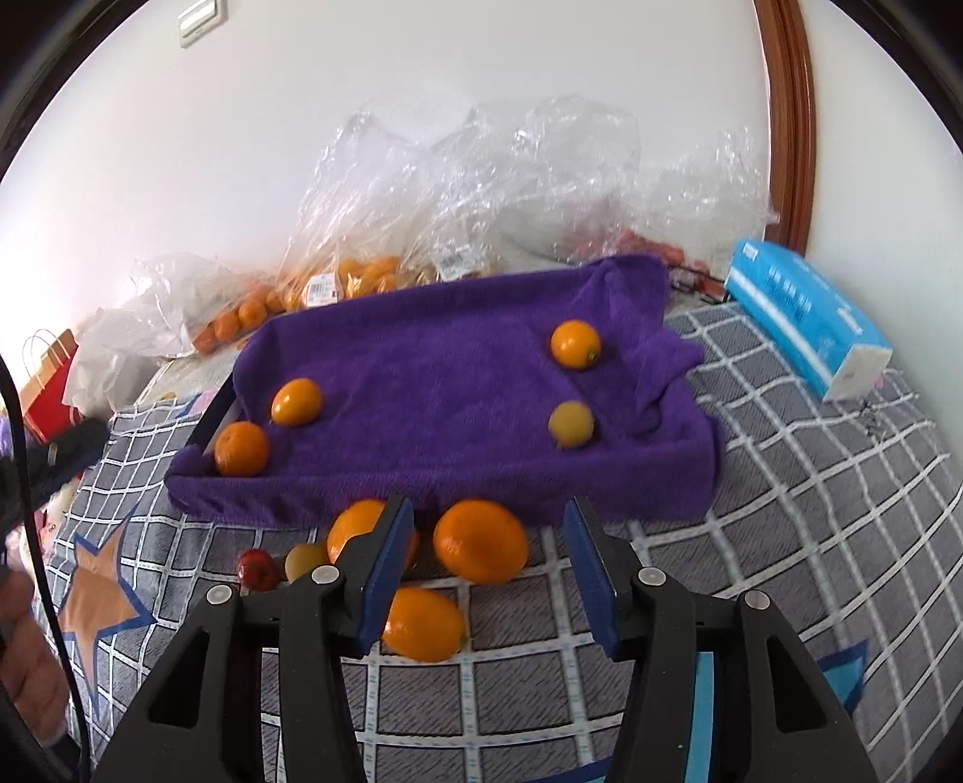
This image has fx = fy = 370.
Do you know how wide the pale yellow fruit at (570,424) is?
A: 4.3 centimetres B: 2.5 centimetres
B
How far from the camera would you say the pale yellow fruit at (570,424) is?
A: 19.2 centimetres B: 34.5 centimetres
A
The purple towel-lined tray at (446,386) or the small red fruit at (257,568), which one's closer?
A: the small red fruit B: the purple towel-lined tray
A
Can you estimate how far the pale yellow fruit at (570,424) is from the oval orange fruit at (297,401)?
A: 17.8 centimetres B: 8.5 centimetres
A
